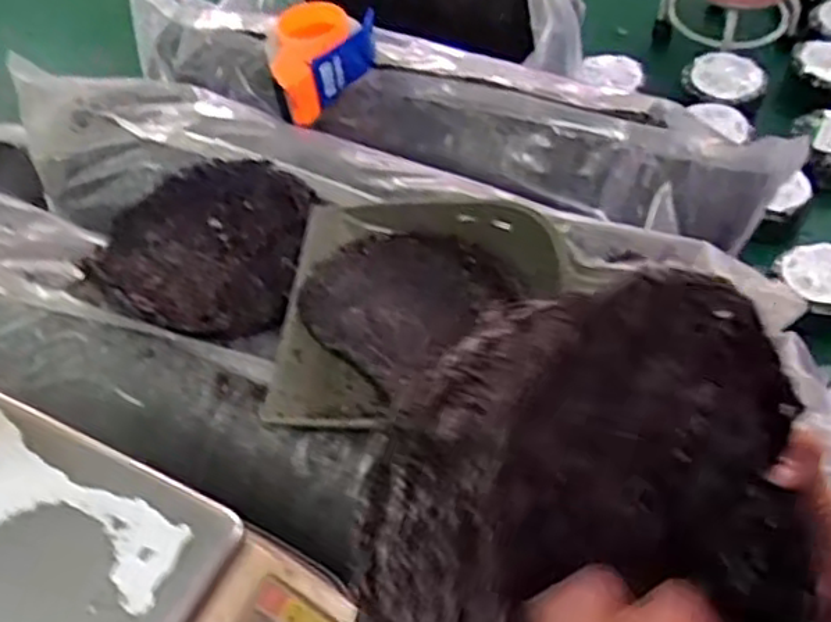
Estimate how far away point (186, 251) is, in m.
0.750
